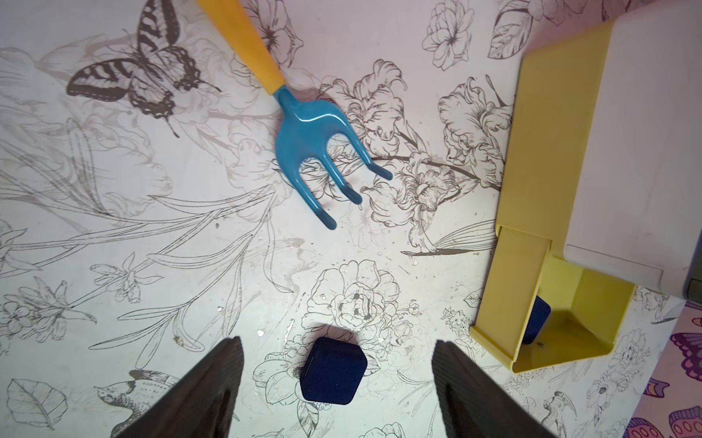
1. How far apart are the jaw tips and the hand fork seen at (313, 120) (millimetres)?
167 millimetres
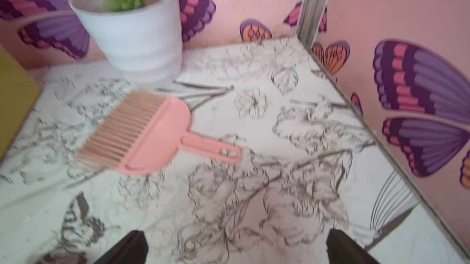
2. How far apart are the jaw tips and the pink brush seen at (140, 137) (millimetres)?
198 millimetres
